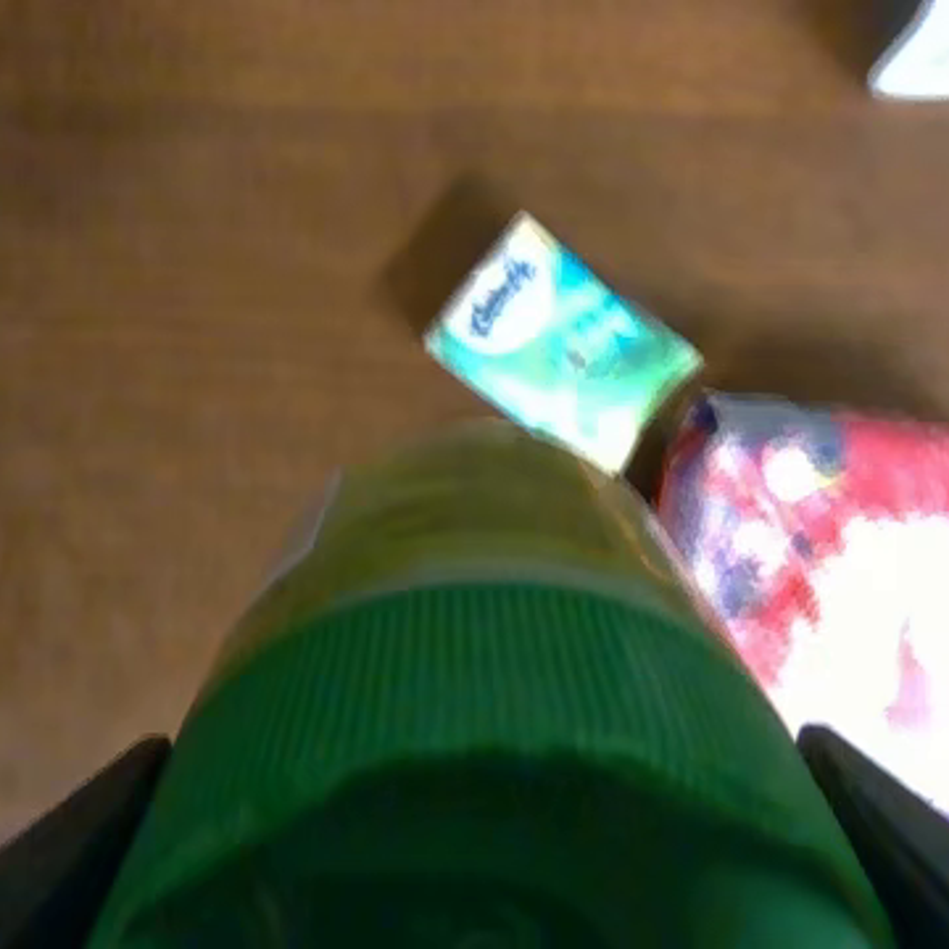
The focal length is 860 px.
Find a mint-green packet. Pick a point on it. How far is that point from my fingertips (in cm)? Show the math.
Where the fingertips would meet: pixel (487, 779), depth: about 9.5 cm
Mint-green packet: pixel (549, 344), depth: about 26.8 cm
Ahead = object depth - fingertip depth = 26.8 - 9.5 = 17.3 cm
Right of the fingertips: about 1.8 cm
Down from the fingertips: about -7.5 cm
Total distance = sqrt(ahead^2 + right^2 + down^2) = sqrt(17.3^2 + 1.8^2 + (-7.5)^2) = 18.9 cm
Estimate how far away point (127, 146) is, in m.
0.286
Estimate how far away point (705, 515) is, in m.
0.253
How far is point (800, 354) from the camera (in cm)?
30.5
